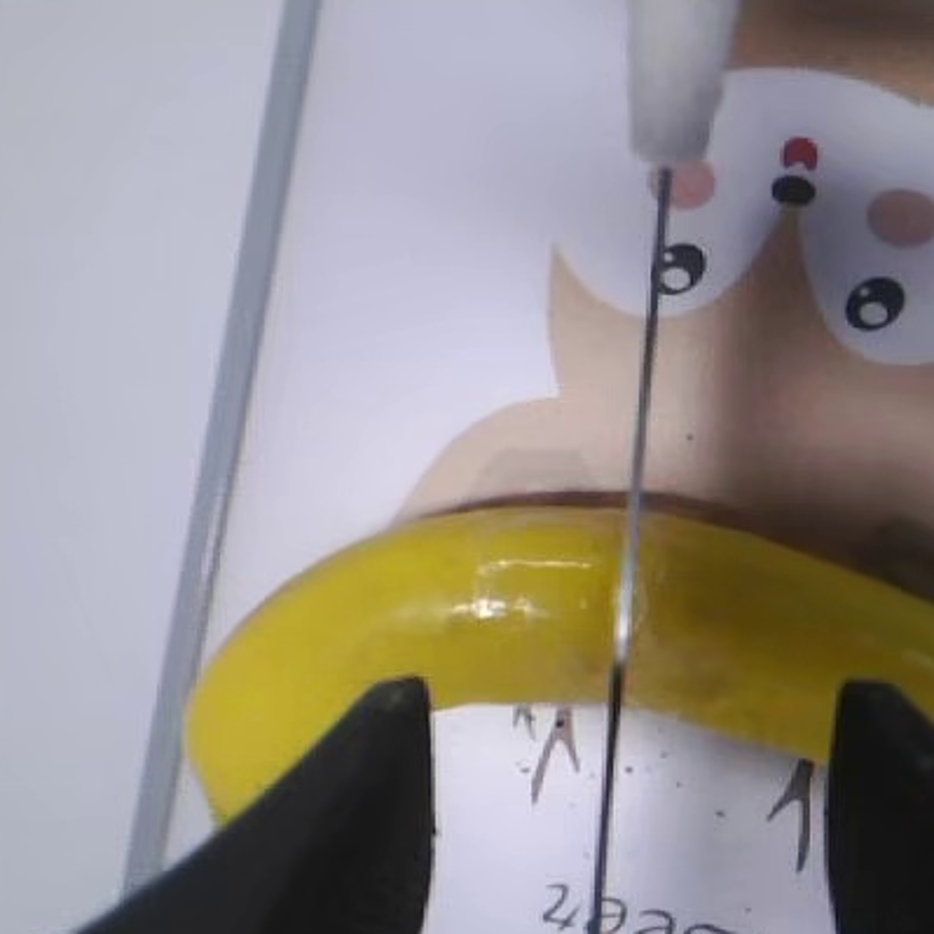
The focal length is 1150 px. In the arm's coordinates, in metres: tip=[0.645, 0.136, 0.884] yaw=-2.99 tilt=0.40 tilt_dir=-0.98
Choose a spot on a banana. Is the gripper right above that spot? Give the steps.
Banana: at (485, 602)
Spot straight below the gripper: (694, 667)
Offset right in the image ≈ -0.035 m
Offset up in the image ≈ 0.009 m
Image right, in the arm's axes = (cos(yaw), sin(yaw)) = (cos(-2.99), sin(-2.99)) = (-0.989, -0.151)
Image up, in the arm's axes = (-sin(yaw), cos(yaw)) = (0.151, -0.989)
Move = offset right × image right + offset up × image up = -0.035 × (-0.989, -0.151) + 0.009 × (0.151, -0.989) = (0.036, -0.004) m
Goal = tip + move = (0.645, 0.136) + (0.036, -0.004) = (0.681, 0.132) m
Distance to move = √(0.036² + (-0.004)²) = 0.036 m
Lined up (within 0.02 m)? 0.036 ≥ 0.02, so no
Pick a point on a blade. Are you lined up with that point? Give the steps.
Blade: at (598, 869)
Spot straight below the gripper: (694, 667)
Offset right in the image ≈ -0.021 m
Offset up in the image ≈ -0.046 m
Image right, in the arm's axes = (cos(yaw), sin(yaw)) = (cos(-2.99), sin(-2.99)) = (-0.989, -0.151)
Image up, in the arm's axes = (-sin(yaw), cos(yaw)) = (0.151, -0.989)
Move = offset right × image right + offset up × image up = -0.021 × (-0.989, -0.151) + (-0.046) × (0.151, -0.989) = (0.014, 0.049) m
Goal = tip + move = (0.645, 0.136) + (0.014, 0.049) = (0.659, 0.185) m
Distance to move = √(0.014² + 0.049²) = 0.051 m
Lined up (within 0.02 m)? 0.051 ≥ 0.02, so no
